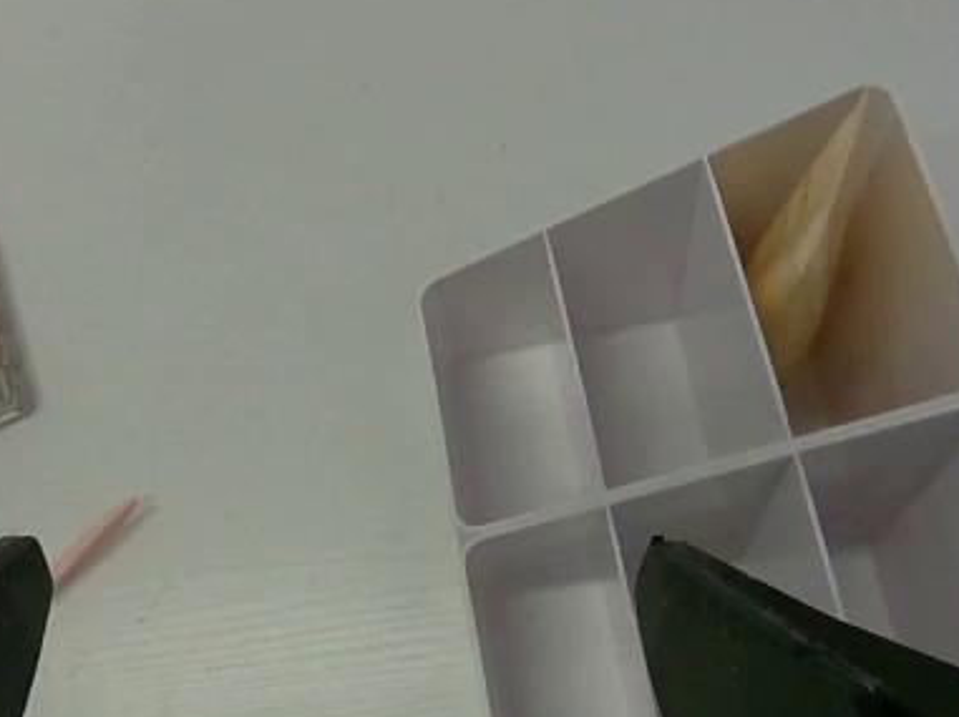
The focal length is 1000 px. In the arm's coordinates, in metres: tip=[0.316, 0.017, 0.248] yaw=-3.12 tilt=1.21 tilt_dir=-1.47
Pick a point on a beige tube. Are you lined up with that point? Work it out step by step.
Beige tube: pixel (811, 237)
Going straight down, the gripper lands at: (478, 692)
Offset right in the image: about 0.109 m
Offset up in the image: about 0.112 m
Image right, in the arm's axes = (cos(yaw), sin(yaw)) = (cos(-3.12), sin(-3.12)) = (-1.000, -0.022)
Image up, in the arm's axes = (-sin(yaw), cos(yaw)) = (0.022, -1.000)
Move = offset right * image right + offset up * image up = 0.109 * (-1.000, -0.022) + 0.112 * (0.022, -1.000) = (-0.107, -0.114) m
Target = tip + move = (0.316, 0.017) + (-0.107, -0.114) = (0.209, -0.097) m
Length of the move = sqrt((-0.107)^2 + (-0.114)^2) = 0.156 m
Lined up (within 0.02 m)? 0.156 >= 0.02, so no
